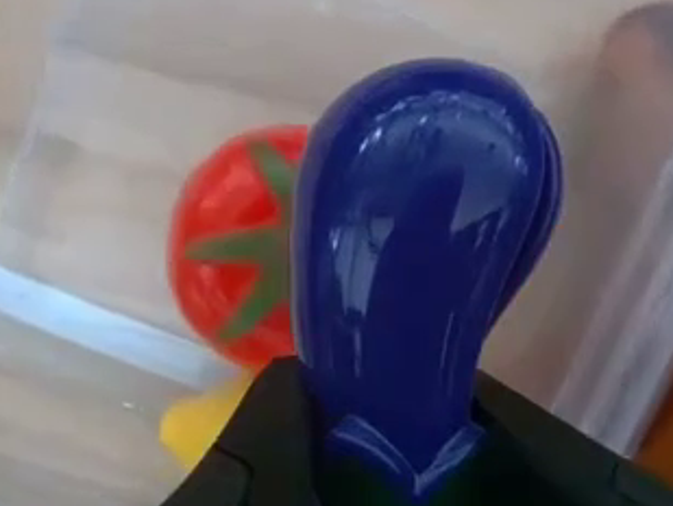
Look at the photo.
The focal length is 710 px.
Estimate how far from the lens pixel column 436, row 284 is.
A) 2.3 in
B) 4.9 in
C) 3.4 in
C
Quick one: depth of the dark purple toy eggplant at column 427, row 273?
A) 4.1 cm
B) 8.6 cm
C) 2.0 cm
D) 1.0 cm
B
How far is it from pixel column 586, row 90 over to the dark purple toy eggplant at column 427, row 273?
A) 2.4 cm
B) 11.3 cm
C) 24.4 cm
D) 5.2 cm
B
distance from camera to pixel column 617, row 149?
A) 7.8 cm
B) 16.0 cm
B
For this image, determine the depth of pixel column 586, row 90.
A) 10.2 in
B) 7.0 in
B
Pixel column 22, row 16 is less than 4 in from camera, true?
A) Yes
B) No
B
